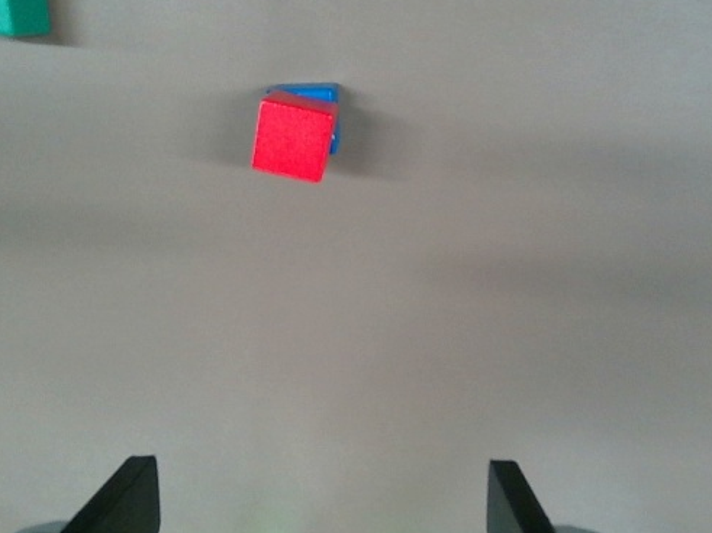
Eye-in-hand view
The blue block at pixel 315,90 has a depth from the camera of 41.8cm.
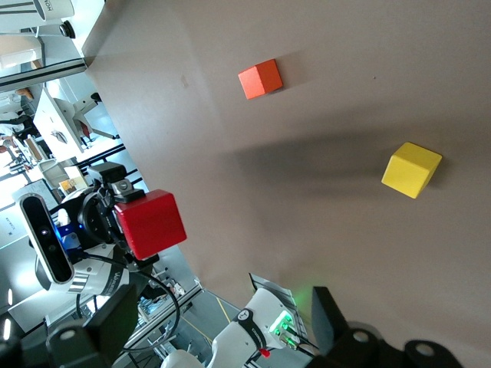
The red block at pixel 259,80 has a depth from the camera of 50.4cm.
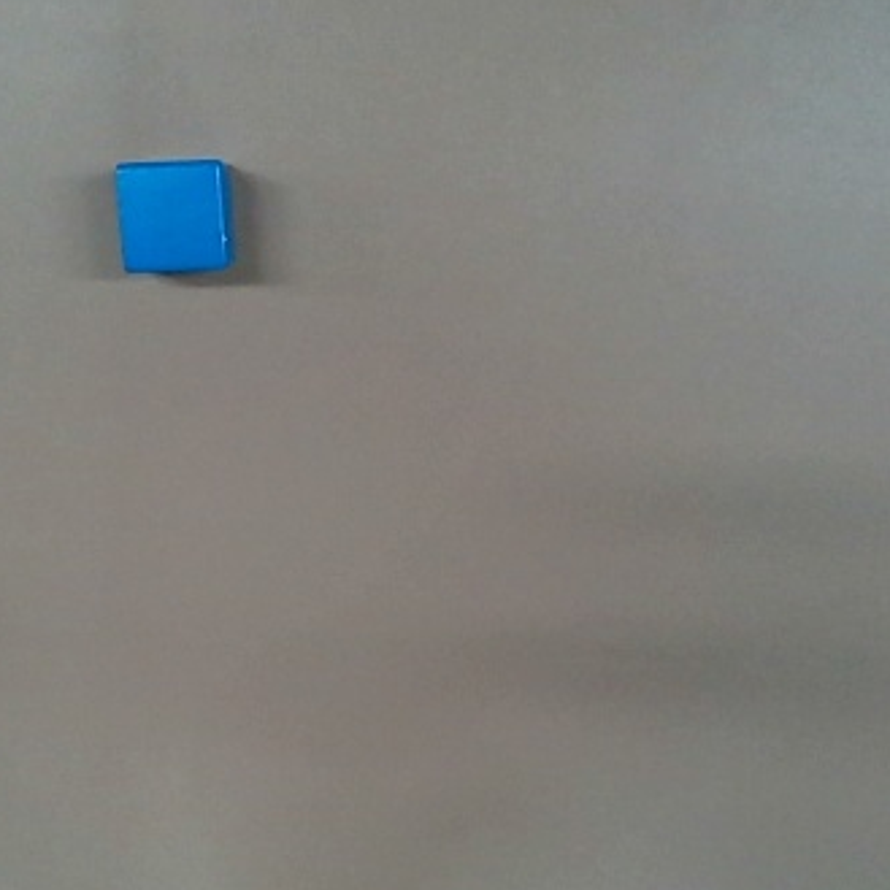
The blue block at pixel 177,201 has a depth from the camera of 49.0cm.
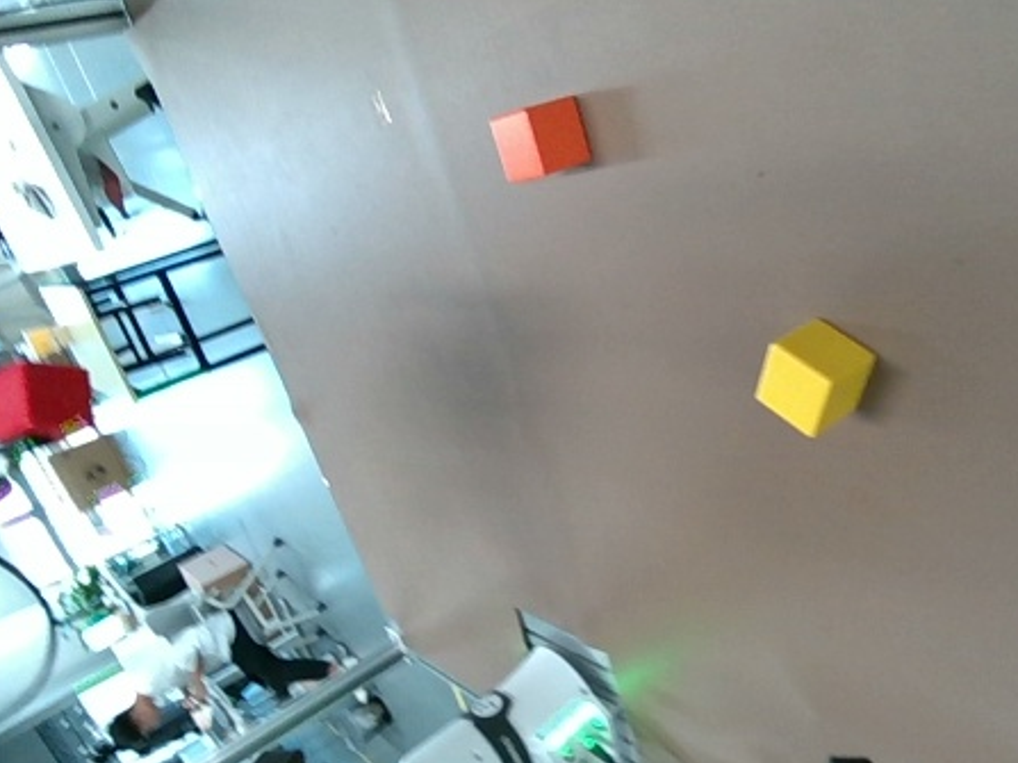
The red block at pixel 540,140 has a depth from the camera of 66.0cm.
